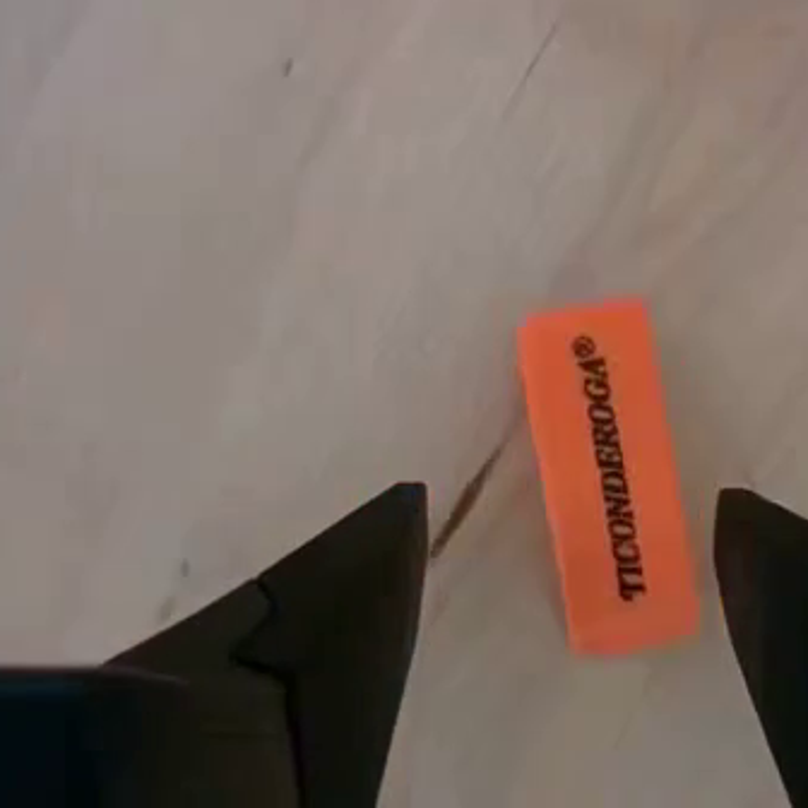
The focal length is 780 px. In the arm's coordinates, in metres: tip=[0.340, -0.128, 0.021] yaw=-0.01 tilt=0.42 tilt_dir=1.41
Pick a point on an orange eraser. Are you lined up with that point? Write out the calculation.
Orange eraser: pixel (587, 347)
Going straight down, the gripper lands at: (551, 508)
Error right in the image ~ 0.006 m
Error up in the image ~ 0.026 m
Image right, in the arm's axes = (cos(yaw), sin(yaw)) = (cos(-0.01), sin(-0.01)) = (1.000, -0.010)
Image up, in the arm's axes = (-sin(yaw), cos(yaw)) = (0.010, 1.000)
Move = error right * image right + error up * image up = 0.006 * (1.000, -0.010) + 0.026 * (0.010, 1.000) = (0.006, 0.026) m
Goal = tip + move = (0.340, -0.128) + (0.006, 0.026) = (0.346, -0.102) m
Length of the move = sqrt(0.006**2 + 0.026**2) = 0.027 m
Lined up (within 0.02 m)? 0.027 >= 0.02, so no
